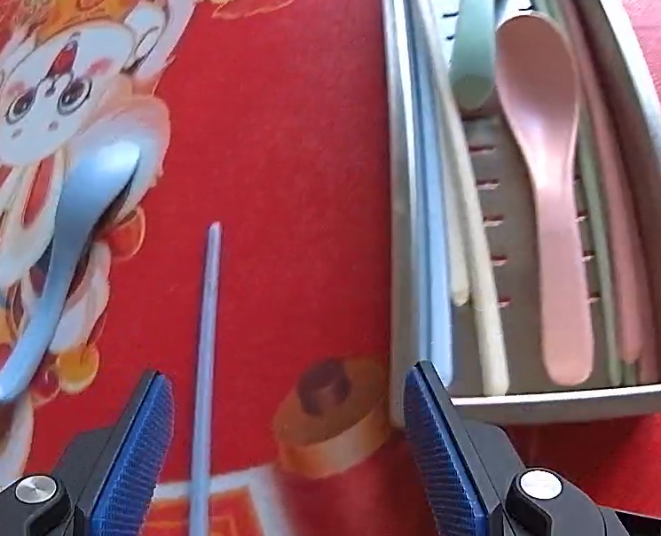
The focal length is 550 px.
Prompt: Need depth of pixel x=320, y=28 from the camera. Reply in plain English.
Response: Looks like 26.5 cm.

Prompt: Estimate the distance from the camera to pixel x=365, y=175. Reply in plain English.
Response: Maybe 22.6 cm.

Prompt: how far away is pixel x=7, y=362 from the camera in this shot
Reply in plain English.
Response: Roughly 22.9 cm.

Prompt: How big is the depth gap between pixel x=328, y=113 and pixel x=644, y=275? Reply in plain English.
Response: Approximately 7.0 cm.

Prompt: Which has the lower depth value, pixel x=327, y=447 or pixel x=200, y=36? Reply in plain English.
Response: pixel x=327, y=447

Prompt: Could you tell me how far apart pixel x=200, y=36 and pixel x=327, y=447 really are? Reply in plain English.
Response: Approximately 23.2 cm.

Prompt: Distance from pixel x=320, y=28 to pixel x=7, y=362? Reply in plain English.
Response: That's roughly 23.1 cm.

